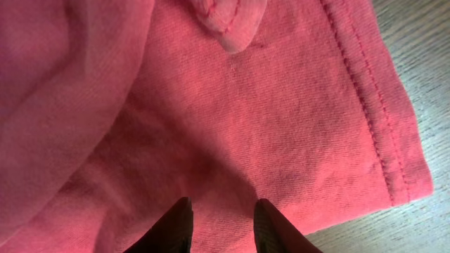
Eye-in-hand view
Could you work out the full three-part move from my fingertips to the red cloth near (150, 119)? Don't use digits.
Three centimetres to the left, four centimetres up and one centimetre forward.

